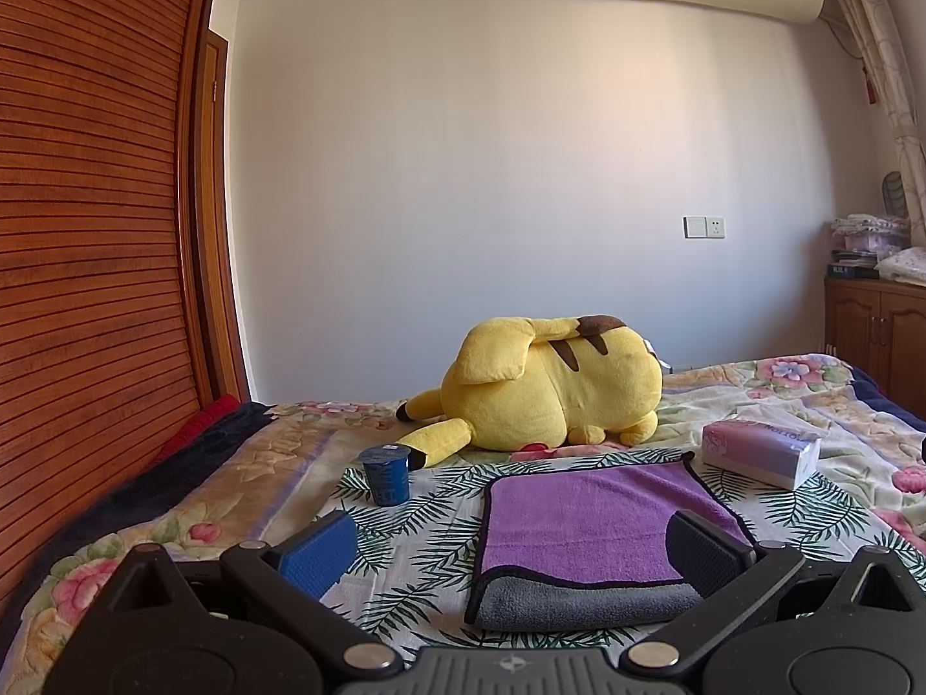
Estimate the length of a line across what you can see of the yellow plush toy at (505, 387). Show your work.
Physical size ≈ 48.4 cm
Edges: (414, 397), (661, 371)
Apparent size = √((661 − 414)² + (397 − 371)²) = 248 px
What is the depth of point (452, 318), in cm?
182.1
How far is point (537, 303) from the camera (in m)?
1.803
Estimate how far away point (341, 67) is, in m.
1.519
